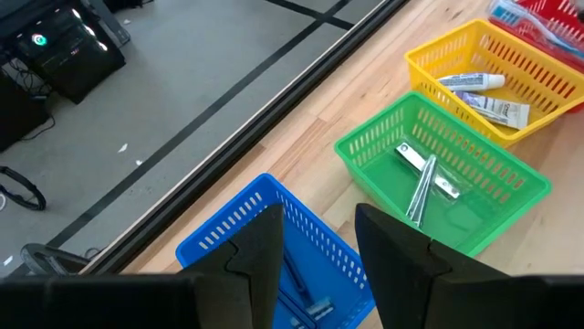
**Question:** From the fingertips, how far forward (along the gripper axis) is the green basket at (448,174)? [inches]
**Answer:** about 7.7 inches

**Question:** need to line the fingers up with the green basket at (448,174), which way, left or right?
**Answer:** right

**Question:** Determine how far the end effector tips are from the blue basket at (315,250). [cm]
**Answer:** about 19.8 centimeters

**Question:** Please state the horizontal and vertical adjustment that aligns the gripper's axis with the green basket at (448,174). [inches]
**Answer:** right 6.0 inches, then down 2.3 inches

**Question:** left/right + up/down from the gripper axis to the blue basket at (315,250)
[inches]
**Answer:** right 0.4 inches, then down 4.9 inches

